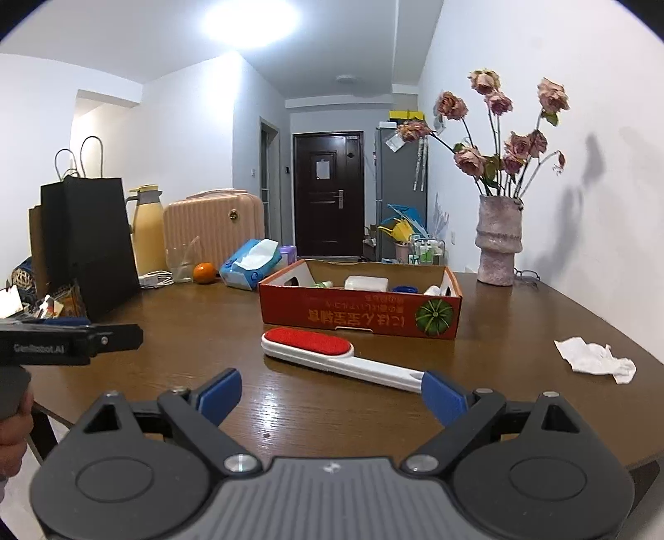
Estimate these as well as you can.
Range to the spot at pixel (391, 359) (cm)?
~40.6 cm
If I'm looking through this camera, how far away is the spot at pixel (530, 323) (cm)?
~49.6 cm
I want the depth gap: how far behind the spot at pixel (329, 307) is the spot at pixel (189, 255) (cm)?
~33.7 cm
Determine whether the spot at pixel (227, 227) or the spot at pixel (485, 71) is closer to the camera.
the spot at pixel (485, 71)
Give me the depth of the spot at pixel (247, 145). [cm]
~310.9 cm
